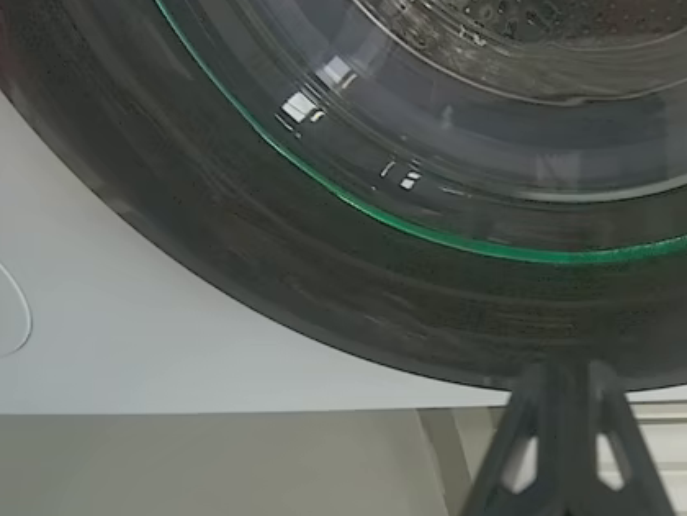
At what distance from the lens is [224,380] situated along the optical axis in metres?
0.510

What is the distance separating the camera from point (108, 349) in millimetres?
528

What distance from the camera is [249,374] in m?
0.502

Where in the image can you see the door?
(90, 94)

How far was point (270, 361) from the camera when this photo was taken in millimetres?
492

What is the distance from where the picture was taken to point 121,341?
521 millimetres
